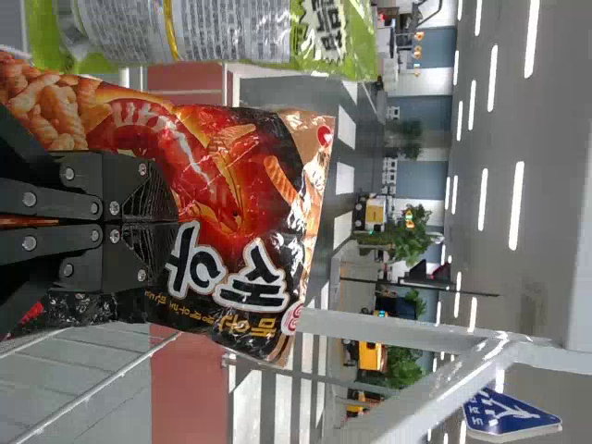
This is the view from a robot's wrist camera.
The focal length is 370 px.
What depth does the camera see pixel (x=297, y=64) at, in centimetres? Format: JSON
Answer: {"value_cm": 24.3}
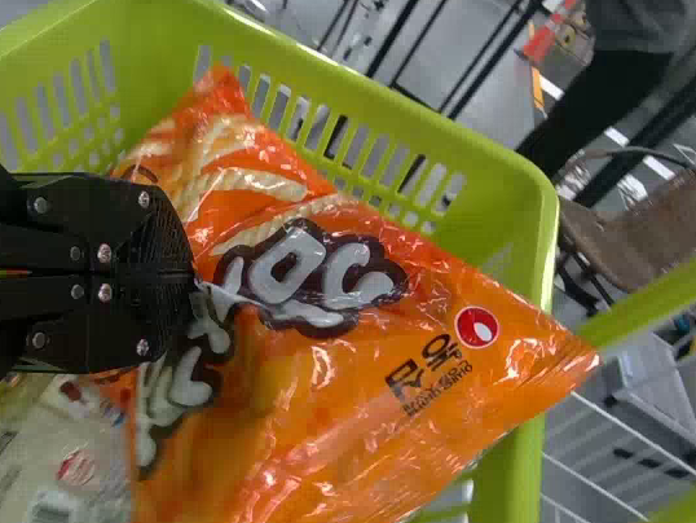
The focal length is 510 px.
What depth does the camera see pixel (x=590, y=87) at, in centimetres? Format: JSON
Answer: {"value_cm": 164.6}
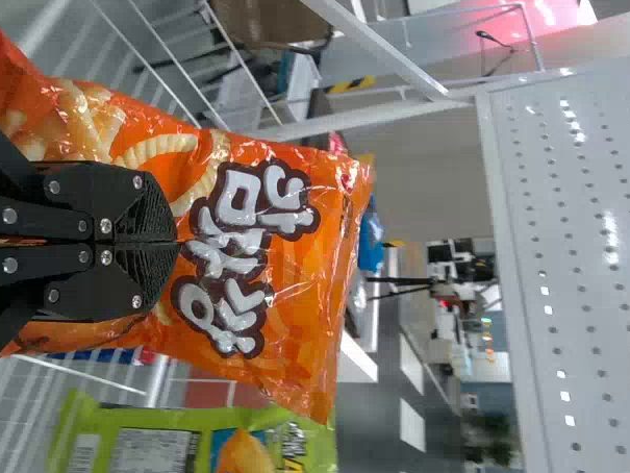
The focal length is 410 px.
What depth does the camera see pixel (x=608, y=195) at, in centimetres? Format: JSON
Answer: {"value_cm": 34.2}
